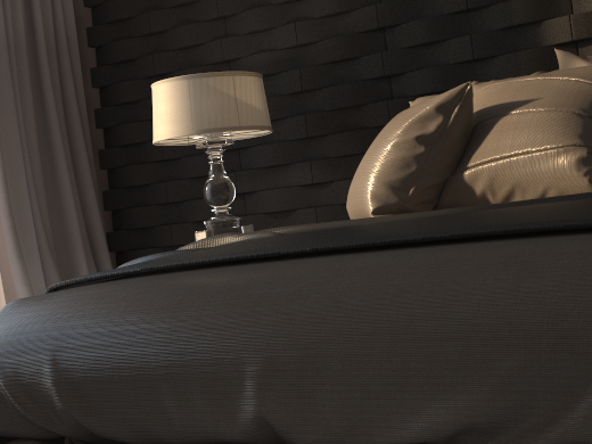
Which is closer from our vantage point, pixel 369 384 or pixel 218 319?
pixel 369 384

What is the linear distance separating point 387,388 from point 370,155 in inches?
53.9

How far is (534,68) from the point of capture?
3.68 m

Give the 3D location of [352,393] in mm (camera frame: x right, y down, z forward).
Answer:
(93, 278, 1658)

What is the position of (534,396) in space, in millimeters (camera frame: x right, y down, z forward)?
(355, 259, 1491)

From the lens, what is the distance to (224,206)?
12.9ft

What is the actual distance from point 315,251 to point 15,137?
111 inches

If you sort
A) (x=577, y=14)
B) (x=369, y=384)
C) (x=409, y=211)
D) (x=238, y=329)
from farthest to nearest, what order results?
(x=577, y=14) → (x=409, y=211) → (x=238, y=329) → (x=369, y=384)

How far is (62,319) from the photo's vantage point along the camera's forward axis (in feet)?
6.98

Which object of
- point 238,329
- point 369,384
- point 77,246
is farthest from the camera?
point 77,246

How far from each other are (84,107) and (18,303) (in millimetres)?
2777

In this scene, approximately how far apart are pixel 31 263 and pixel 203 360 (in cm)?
280

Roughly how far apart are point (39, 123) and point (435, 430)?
3.55 metres

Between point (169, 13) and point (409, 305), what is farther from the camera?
point (169, 13)

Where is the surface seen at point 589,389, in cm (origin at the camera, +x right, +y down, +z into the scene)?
(42, 24, 144)

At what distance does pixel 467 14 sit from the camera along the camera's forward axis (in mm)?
3855

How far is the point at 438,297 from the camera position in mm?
1632

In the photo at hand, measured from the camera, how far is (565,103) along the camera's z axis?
2659mm

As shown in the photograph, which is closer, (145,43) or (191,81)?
(191,81)

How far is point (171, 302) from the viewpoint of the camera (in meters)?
1.98

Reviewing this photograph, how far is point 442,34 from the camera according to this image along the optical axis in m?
3.89

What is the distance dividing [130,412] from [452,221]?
72cm

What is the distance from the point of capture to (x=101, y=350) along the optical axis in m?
1.99
